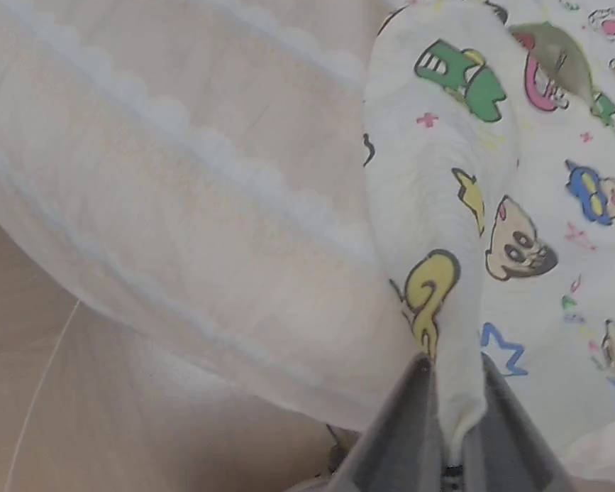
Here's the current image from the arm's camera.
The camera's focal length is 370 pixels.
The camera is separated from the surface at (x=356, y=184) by 17 cm.
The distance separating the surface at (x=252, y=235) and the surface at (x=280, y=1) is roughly 14 cm.
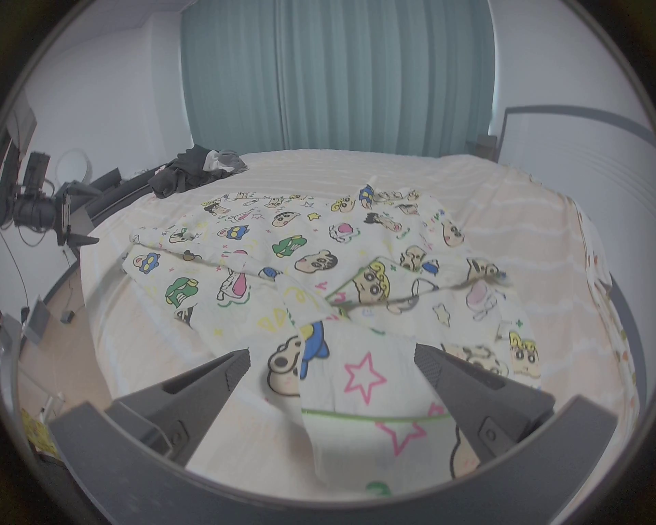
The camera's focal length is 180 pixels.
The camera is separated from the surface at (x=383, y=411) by 8 cm.
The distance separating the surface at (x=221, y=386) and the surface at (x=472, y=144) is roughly 167 cm.
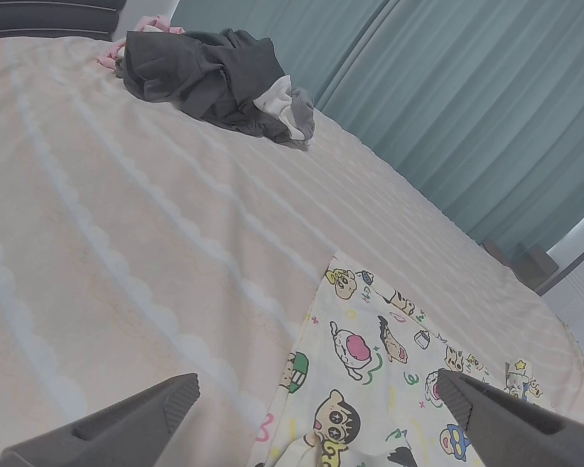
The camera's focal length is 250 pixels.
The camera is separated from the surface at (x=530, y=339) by 48 cm.
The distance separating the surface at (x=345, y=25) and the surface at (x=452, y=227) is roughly 130 cm.
